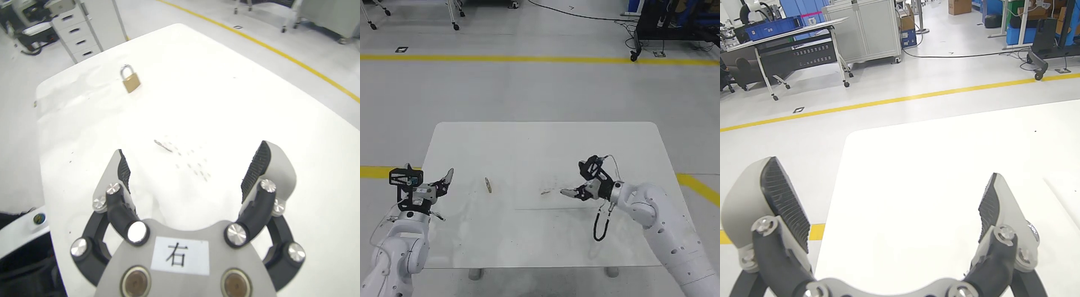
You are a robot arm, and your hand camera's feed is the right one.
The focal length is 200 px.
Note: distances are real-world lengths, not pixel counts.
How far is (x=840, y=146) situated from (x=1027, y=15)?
2.681 m

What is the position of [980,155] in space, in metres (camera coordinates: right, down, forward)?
(0.151, 0.013, 0.386)

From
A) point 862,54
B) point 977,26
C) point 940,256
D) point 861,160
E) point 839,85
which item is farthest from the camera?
point 977,26

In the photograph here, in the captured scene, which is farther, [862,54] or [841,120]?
[862,54]

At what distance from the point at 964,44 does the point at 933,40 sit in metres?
0.632

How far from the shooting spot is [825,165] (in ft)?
4.923

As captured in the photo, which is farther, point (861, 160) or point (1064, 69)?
point (1064, 69)

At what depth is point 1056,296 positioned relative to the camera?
0.209 metres

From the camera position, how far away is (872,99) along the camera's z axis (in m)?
2.217

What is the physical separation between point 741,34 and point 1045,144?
11.909 ft

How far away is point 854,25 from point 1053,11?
8.059ft

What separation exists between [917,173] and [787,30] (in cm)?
273.5

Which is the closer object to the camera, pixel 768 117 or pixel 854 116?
pixel 854 116

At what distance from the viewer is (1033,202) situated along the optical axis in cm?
30.0

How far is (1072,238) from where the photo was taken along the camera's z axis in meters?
0.253

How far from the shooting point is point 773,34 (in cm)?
231.2

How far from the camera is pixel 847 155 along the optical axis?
44.0cm

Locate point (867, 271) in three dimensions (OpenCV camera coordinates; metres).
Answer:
(-0.044, 0.166, 0.259)

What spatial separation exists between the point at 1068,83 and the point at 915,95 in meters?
1.389

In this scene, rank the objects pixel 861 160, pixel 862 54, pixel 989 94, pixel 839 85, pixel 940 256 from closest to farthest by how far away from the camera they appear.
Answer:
pixel 940 256 < pixel 861 160 < pixel 989 94 < pixel 839 85 < pixel 862 54

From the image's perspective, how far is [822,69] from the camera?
3290 millimetres

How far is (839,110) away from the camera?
214.9cm

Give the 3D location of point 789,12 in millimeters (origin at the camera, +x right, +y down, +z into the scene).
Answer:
(-2315, -2866, 4252)
